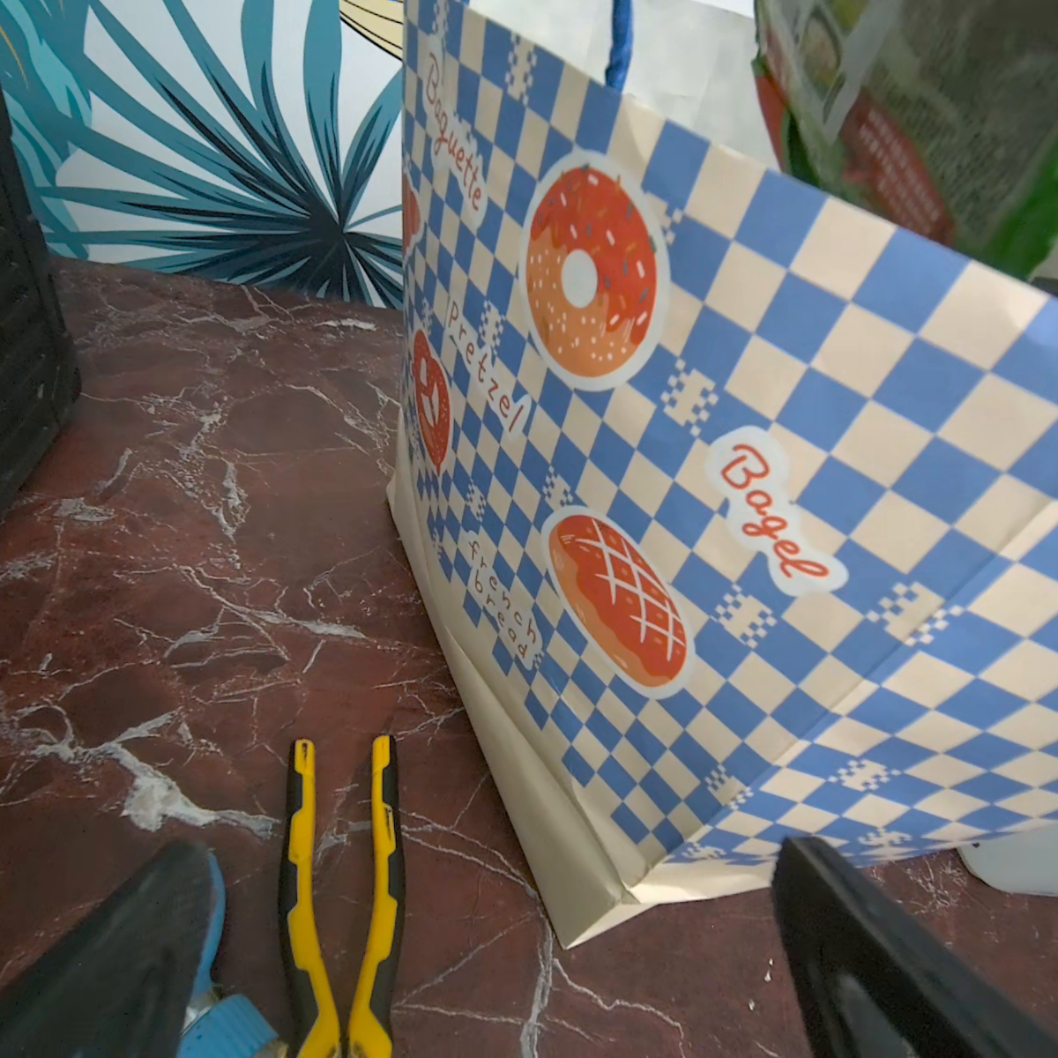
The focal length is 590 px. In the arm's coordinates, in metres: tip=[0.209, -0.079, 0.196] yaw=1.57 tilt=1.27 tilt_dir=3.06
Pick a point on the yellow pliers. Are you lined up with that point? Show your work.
Yellow pliers: at (312, 972)
Where the gripper would land if lowered vertically: (369, 1029)
Gap right in the image ≈ -0.024 m
Gap up in the image ≈ 0.016 m
Image right, in the arm's axes = (cos(yaw), sin(yaw)) = (cos(1.57), sin(1.57)) = (0.001, 1.000)
Image up, in the arm's axes = (-sin(yaw), cos(yaw)) = (-1.000, 0.001)
Move = gap right · image right + gap up · image up = -0.024 · (0.001, 1.000) + 0.016 · (-1.000, 0.001) = (-0.016, -0.024) m
Target = tip + move = (0.209, -0.079) + (-0.016, -0.024) = (0.193, -0.103) m
Length of the move = √((-0.016)² + (-0.024)²) = 0.029 m
Lined up (within 0.02 m)? 0.029 ≥ 0.02, so no
